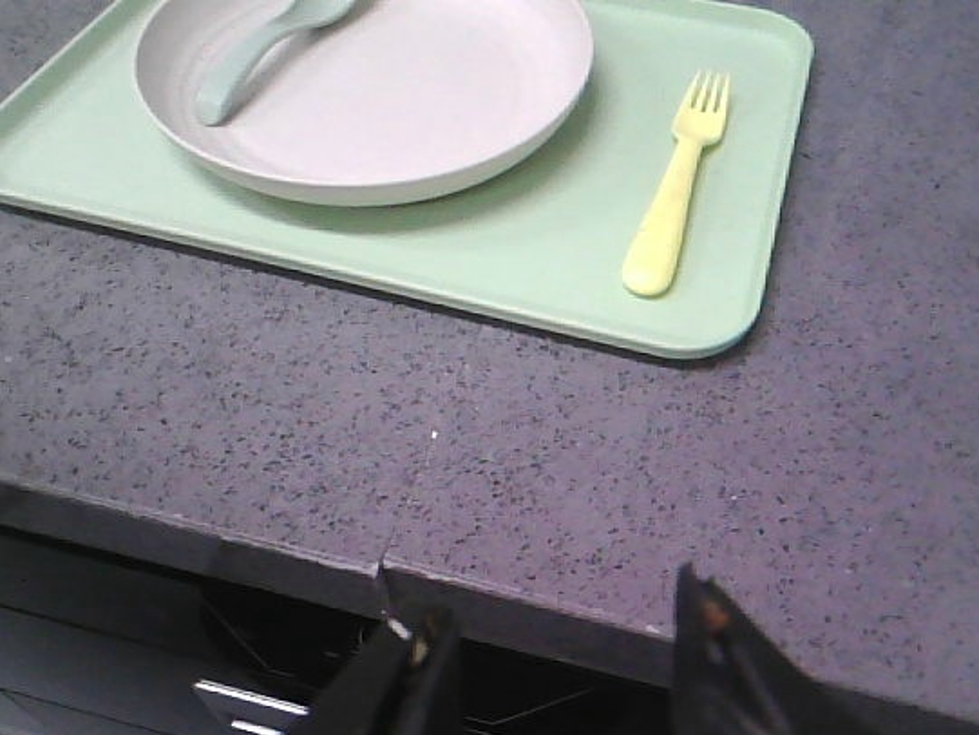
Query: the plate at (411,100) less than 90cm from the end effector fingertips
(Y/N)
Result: Y
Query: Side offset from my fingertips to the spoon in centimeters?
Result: 16.4cm to the left
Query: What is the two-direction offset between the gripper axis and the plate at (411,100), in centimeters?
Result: 7.4cm to the left, 6.0cm up
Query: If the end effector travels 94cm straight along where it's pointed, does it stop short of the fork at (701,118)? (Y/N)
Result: N
